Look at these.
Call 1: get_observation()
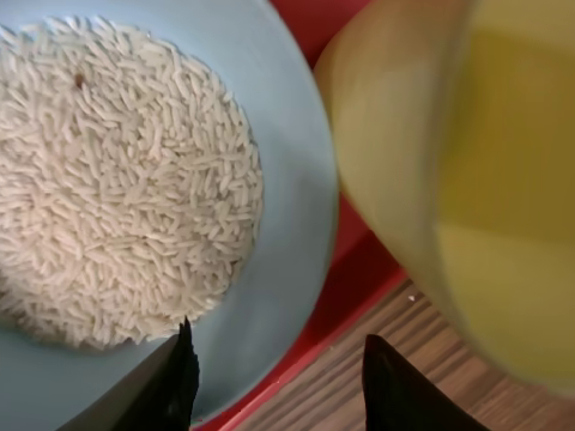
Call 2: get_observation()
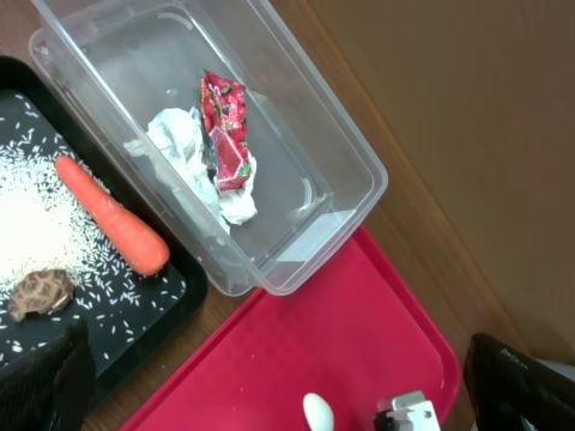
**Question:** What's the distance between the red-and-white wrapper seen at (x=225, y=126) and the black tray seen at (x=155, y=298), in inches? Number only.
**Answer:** 7.5

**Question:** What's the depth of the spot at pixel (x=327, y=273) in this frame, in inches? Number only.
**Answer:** 18.5

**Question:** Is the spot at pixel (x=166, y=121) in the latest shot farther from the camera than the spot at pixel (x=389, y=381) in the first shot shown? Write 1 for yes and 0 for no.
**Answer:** 1

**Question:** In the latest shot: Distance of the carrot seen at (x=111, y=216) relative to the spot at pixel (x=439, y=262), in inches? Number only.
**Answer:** 17.6

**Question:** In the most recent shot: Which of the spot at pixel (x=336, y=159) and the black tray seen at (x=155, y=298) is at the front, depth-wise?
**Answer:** black tray seen at (x=155, y=298)

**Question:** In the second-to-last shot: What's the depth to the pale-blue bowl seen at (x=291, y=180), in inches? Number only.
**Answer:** 4.0

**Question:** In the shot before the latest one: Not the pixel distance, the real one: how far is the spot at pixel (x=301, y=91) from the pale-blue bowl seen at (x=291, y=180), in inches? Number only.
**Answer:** 0.9

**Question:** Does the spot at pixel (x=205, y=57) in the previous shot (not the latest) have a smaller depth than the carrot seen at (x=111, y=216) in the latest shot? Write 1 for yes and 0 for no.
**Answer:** 1

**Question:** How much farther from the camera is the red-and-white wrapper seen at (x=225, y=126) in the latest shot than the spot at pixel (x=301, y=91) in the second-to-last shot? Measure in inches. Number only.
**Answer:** 13.0

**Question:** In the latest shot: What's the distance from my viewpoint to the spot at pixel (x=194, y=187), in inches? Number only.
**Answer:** 15.0

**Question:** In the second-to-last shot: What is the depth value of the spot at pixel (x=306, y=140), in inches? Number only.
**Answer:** 3.6

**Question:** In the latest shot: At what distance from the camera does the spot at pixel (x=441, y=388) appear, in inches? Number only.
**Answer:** 20.6

